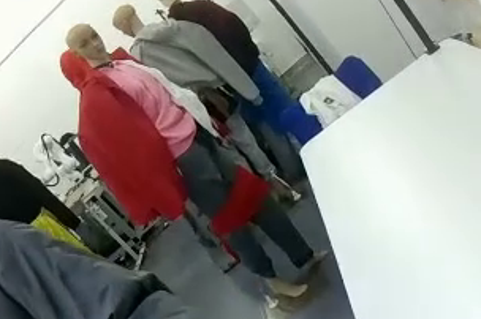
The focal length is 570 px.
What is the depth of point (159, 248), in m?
4.846
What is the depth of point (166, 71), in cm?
330.1
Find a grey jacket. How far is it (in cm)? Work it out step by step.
Location: (182, 49)
Opposite edges: (144, 26), (256, 99)
Apparent size = sqrt((256 - 144)**2 + (99 - 26)**2) = 134 px
True size ~ 78.8 cm
Depth = focal length * true size / apparent size = 570 * 78.8 / 134 = 335.2 cm
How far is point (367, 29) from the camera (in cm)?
345.1
